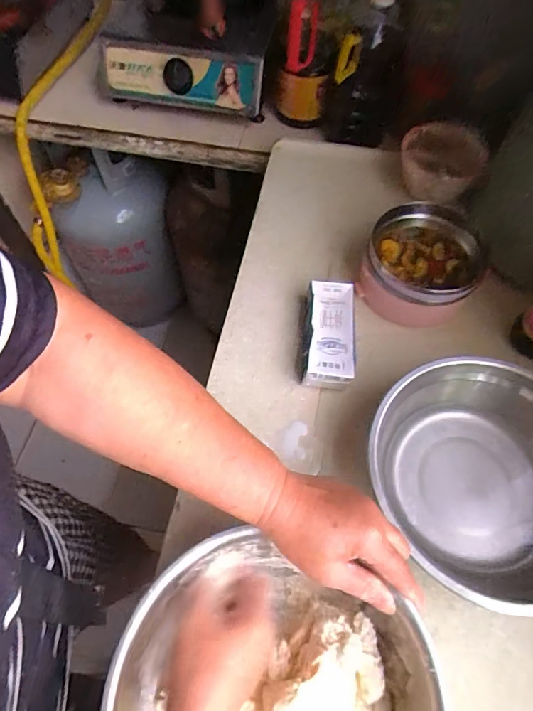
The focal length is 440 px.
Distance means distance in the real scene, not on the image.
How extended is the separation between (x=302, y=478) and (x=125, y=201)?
945 millimetres

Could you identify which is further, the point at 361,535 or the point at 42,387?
the point at 361,535

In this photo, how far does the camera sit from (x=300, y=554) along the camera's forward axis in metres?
0.315

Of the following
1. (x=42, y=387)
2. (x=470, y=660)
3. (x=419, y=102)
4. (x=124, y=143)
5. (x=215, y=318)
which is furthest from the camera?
(x=215, y=318)

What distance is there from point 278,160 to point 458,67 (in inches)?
11.31

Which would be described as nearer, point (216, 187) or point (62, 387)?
point (62, 387)

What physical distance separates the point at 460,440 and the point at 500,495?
0.066 m

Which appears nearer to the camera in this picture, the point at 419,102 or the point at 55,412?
the point at 55,412

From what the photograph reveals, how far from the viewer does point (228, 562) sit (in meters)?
0.365

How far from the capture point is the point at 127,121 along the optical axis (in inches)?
33.43

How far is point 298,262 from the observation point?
612 millimetres

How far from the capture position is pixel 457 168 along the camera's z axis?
24.75 inches

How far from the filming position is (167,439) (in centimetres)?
29.5

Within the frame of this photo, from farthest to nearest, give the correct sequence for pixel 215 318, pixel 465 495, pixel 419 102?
1. pixel 215 318
2. pixel 419 102
3. pixel 465 495

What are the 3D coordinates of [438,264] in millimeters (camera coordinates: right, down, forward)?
(213, -112, 541)

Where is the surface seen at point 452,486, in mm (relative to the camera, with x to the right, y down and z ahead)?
(198, 140, 467)

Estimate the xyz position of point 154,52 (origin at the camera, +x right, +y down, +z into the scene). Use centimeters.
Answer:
(-18.8, -50.9, 73.3)

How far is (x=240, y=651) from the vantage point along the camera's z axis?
28.9 centimetres

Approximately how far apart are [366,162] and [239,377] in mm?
420

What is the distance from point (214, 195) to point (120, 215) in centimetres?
27.2

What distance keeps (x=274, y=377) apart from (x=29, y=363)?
11.71 inches

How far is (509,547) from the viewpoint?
0.426 metres

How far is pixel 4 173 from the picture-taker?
927mm
